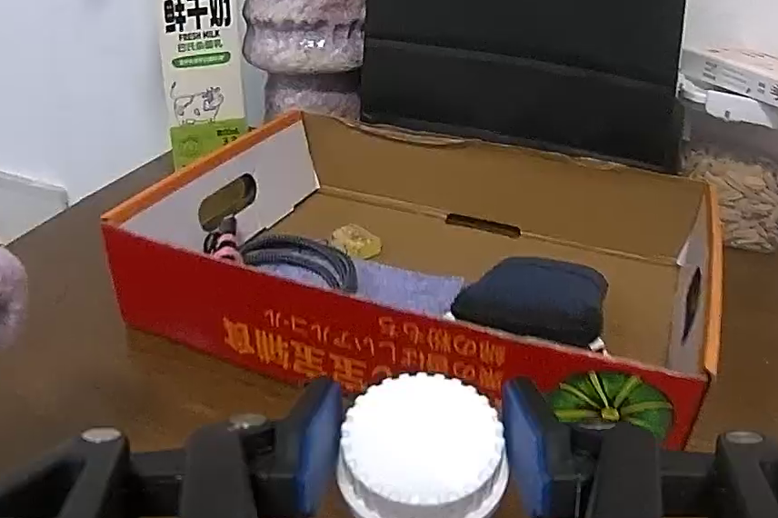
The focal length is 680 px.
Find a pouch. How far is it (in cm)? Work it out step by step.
Location: (533, 297)
Opposite edges: (470, 283), (605, 311)
Span in the image = sqrt((605 - 470)^2 + (311 - 283)^2) = 138 px
Actual span ≈ 6.9 cm
Depth = focal length * actual span / span in the image = 680 * 6.9 / 138 = 34.0 cm
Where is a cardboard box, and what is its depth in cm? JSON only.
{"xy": [482, 191], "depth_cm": 51.1}
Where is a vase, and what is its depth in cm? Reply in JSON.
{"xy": [304, 6], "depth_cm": 53.1}
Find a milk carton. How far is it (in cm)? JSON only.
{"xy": [196, 40], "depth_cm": 54.7}
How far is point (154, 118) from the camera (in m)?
0.81
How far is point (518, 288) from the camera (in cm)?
33.0
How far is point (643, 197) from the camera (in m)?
0.46
